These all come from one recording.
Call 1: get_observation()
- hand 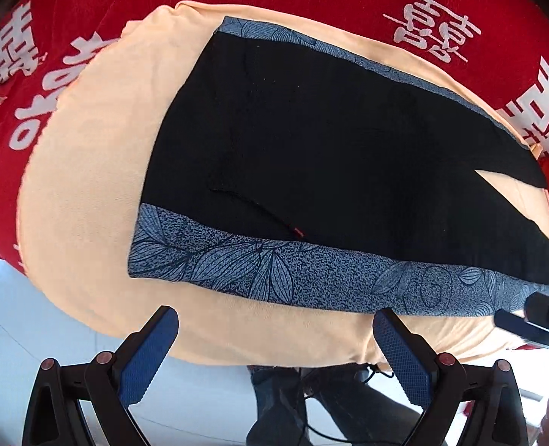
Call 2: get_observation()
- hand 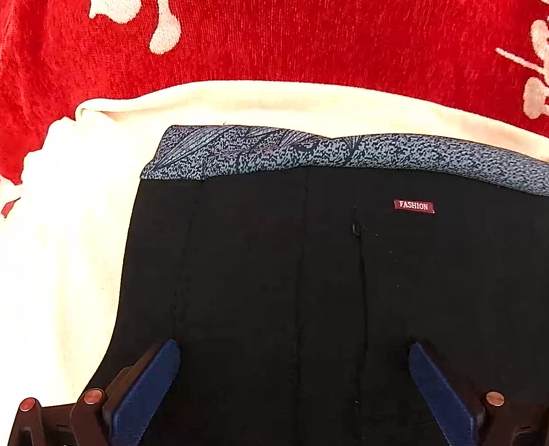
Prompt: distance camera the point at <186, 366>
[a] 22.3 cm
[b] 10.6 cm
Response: b

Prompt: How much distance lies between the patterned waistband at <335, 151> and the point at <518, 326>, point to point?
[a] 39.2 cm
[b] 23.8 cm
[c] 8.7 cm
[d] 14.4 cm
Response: d

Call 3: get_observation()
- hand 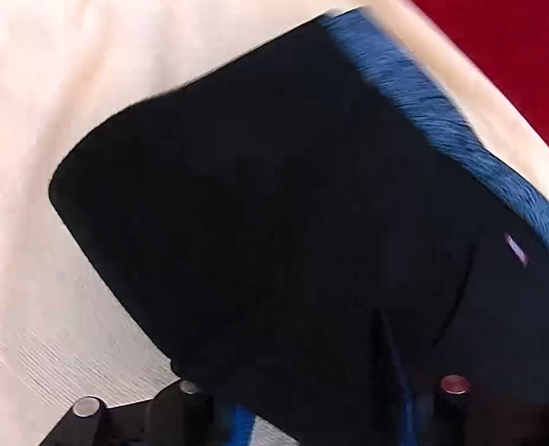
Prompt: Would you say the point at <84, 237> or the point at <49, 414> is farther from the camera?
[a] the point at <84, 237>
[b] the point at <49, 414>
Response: b

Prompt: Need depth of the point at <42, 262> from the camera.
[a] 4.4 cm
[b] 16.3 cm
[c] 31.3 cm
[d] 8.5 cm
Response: b

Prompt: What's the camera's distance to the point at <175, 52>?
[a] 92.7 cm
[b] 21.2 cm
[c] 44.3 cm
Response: b

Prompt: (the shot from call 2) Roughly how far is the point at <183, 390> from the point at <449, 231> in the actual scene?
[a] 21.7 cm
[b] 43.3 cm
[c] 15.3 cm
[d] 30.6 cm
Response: c

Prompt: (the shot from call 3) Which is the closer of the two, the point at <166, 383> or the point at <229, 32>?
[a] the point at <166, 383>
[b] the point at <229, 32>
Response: a

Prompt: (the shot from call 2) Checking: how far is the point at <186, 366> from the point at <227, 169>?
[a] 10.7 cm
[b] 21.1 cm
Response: a

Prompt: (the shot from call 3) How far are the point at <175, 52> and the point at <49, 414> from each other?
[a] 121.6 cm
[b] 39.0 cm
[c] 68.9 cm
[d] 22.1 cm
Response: d

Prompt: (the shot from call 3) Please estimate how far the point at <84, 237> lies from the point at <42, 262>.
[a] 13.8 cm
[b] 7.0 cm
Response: b

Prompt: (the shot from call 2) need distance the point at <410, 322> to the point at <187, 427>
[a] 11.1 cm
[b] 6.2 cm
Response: a

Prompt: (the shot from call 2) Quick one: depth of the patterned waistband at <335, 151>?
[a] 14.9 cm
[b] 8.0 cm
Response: a

